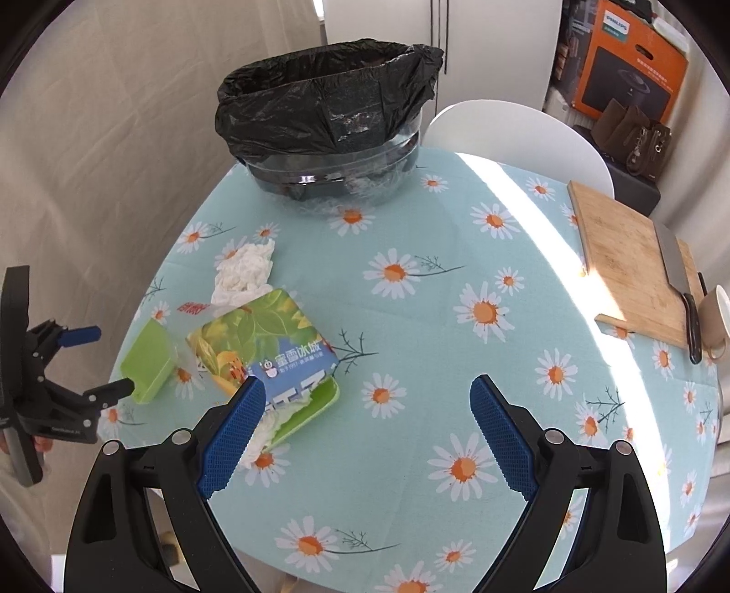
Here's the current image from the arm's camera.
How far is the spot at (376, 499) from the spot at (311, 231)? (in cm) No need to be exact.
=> Approx. 30 cm.
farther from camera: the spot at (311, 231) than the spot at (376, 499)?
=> Yes.
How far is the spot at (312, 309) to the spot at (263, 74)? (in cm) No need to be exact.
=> Approx. 34 cm.
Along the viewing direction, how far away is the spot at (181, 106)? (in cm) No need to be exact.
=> Approx. 43 cm.
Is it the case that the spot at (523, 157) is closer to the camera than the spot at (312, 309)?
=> No.
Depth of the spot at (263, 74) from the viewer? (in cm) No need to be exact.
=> Approx. 28 cm.
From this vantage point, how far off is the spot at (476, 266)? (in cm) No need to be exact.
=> Approx. 30 cm.
